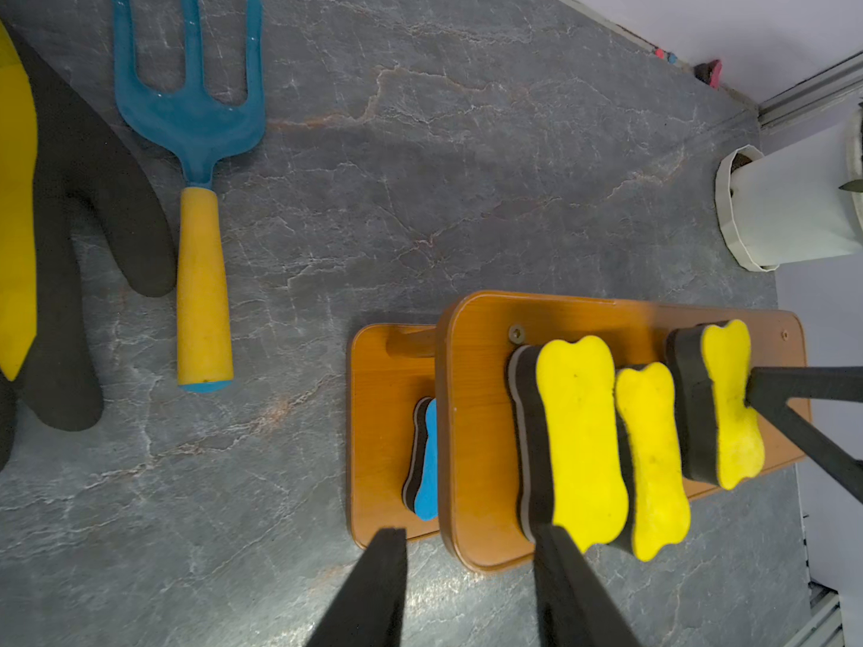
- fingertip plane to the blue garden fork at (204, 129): 0.183 m.
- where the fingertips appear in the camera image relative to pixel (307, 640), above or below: Above.
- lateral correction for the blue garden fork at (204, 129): Left.
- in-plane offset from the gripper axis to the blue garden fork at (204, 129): 0.145 m to the left / 0.077 m up.
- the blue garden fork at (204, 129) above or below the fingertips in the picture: Above.
